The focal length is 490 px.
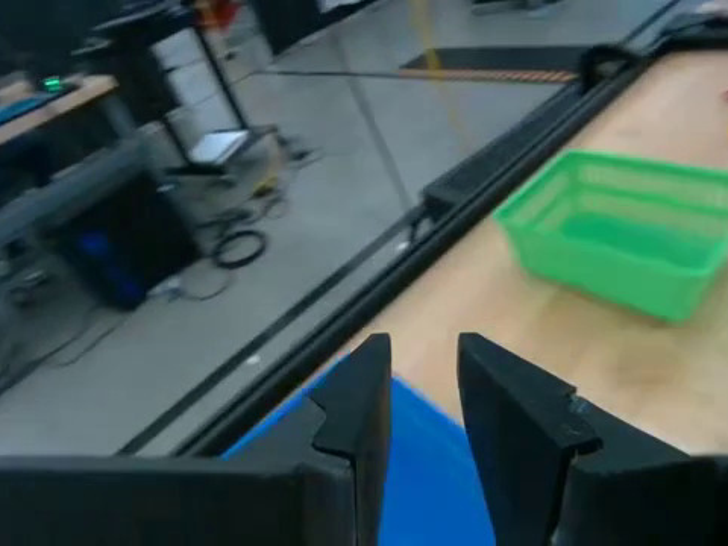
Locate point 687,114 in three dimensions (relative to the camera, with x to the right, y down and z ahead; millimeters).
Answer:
(341, -167, 505)

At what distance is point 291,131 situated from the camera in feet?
11.254

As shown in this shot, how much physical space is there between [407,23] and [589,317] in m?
4.958

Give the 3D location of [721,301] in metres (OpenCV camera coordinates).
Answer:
(0.239, 0.019, 0.319)

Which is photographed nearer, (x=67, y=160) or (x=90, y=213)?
(x=90, y=213)

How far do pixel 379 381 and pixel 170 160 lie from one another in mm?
3388

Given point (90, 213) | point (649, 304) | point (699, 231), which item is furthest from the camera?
point (90, 213)

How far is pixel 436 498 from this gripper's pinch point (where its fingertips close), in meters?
0.201

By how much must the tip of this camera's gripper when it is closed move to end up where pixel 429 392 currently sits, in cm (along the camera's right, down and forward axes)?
(3.2, 6.2, 22.9)

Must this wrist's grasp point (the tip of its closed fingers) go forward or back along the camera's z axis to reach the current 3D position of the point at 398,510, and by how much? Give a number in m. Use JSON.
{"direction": "forward", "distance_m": 0.169}

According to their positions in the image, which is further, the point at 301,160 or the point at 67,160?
the point at 301,160

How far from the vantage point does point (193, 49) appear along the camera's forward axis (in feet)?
11.667

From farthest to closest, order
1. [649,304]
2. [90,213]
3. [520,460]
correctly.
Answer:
[90,213] > [649,304] > [520,460]

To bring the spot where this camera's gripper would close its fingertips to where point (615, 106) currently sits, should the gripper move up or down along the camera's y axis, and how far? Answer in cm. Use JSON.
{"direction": "up", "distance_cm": 21.5}

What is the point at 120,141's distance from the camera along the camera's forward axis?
2.393 meters

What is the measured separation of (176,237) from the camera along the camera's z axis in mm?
2331

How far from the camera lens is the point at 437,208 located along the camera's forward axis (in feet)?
3.472

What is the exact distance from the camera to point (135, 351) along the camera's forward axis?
6.503 ft

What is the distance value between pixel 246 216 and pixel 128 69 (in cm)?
110.2

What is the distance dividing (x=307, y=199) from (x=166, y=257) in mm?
736

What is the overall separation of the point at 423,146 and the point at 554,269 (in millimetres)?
2337

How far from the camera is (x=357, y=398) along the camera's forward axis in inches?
2.87

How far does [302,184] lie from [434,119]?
0.848 m

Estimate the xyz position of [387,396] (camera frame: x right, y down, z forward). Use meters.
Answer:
(0.004, 0.022, 0.087)

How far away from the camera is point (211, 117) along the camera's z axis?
3.576 m

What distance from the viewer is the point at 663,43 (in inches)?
24.31
